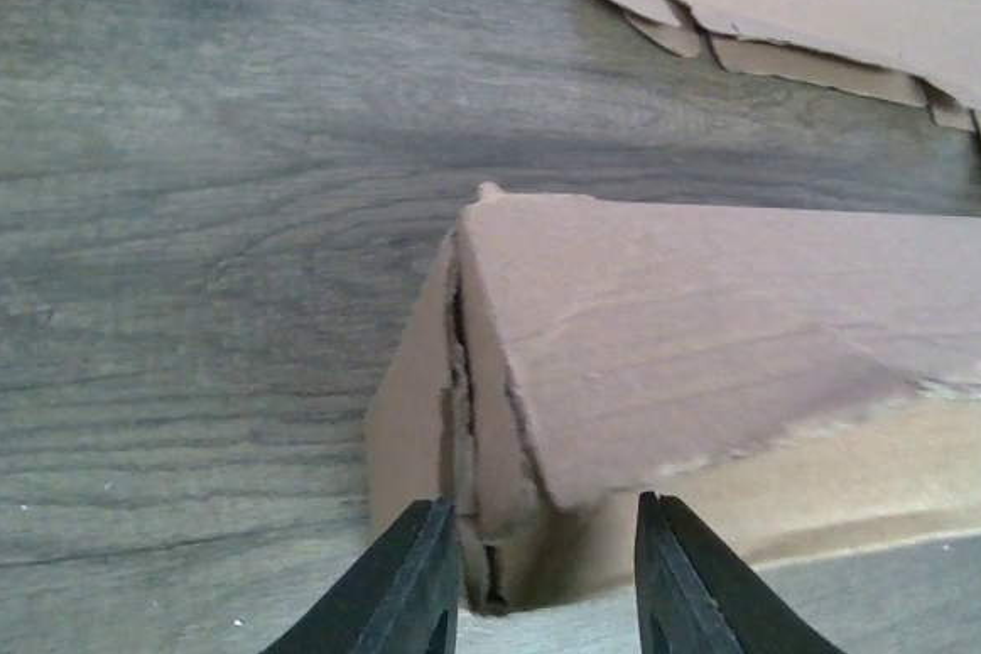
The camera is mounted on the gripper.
Against the brown creased cardboard paper box at pixel <674, 332>, is the wood grain at pixel <260, 85> positioned right or left in this shot? Answer: left
In the image, should the brown creased cardboard paper box at pixel <674, 332> move up or down to reach the wood grain at pixel <260, 85>? Answer: up
What depth direction, closer to the camera or farther from it, takes the wood grain at pixel <260, 85> to the brown creased cardboard paper box at pixel <674, 332>? Answer: closer
